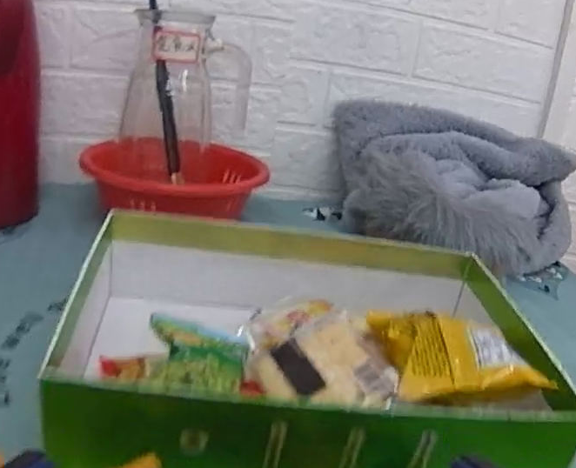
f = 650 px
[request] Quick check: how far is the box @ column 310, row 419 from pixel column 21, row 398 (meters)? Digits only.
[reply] 0.183
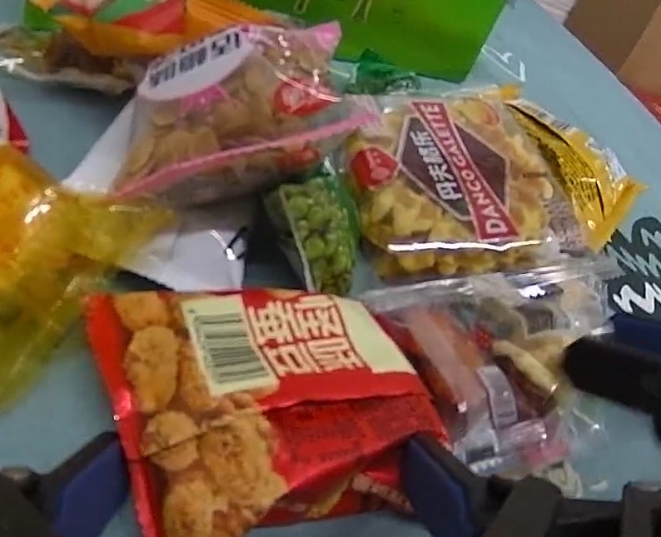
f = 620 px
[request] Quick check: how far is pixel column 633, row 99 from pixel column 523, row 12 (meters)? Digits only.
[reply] 0.158
